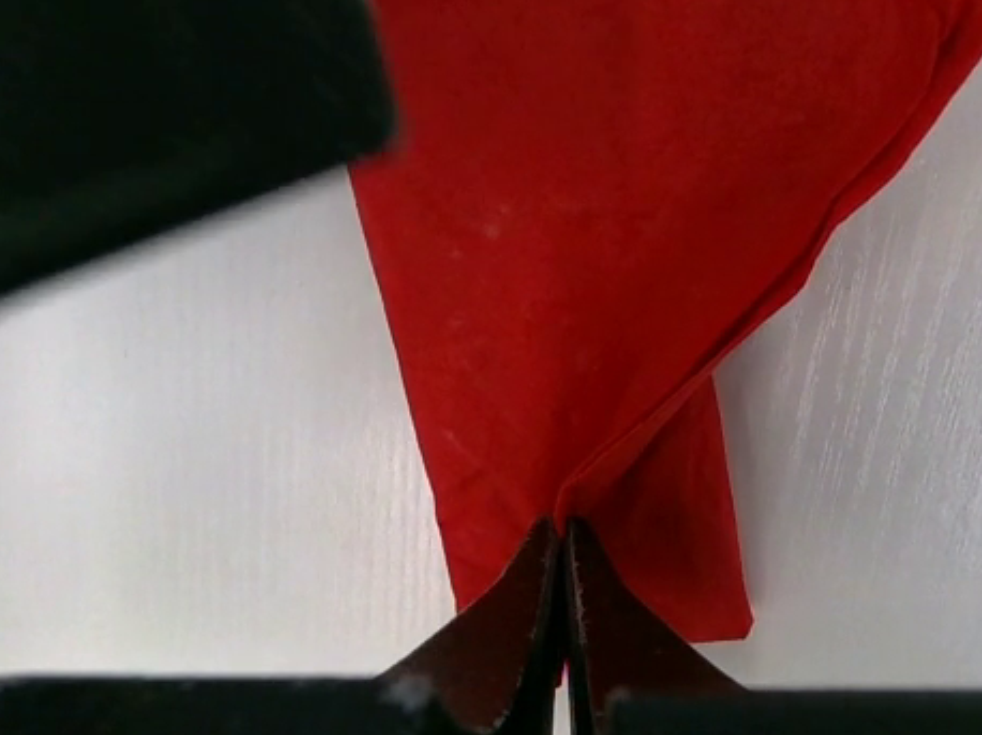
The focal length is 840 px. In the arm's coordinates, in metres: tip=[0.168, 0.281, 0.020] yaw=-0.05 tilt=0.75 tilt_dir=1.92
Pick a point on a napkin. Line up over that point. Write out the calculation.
Napkin: pixel (616, 230)
Going straight down, the gripper lands at: (571, 533)
Gap right in the picture ~ 0.007 m
Gap up in the picture ~ 0.054 m
Picture right, in the arm's axes = (cos(yaw), sin(yaw)) = (cos(-0.05), sin(-0.05)) = (0.999, -0.050)
Picture up, in the arm's axes = (-sin(yaw), cos(yaw)) = (0.050, 0.999)
Move = gap right * picture right + gap up * picture up = 0.007 * (0.999, -0.050) + 0.054 * (0.050, 0.999) = (0.010, 0.054) m
Goal = tip + move = (0.168, 0.281) + (0.010, 0.054) = (0.178, 0.335) m
Distance to move = sqrt(0.010**2 + 0.054**2) = 0.055 m
Lined up before moving (within 0.02 m)? 0.055 >= 0.02, so no
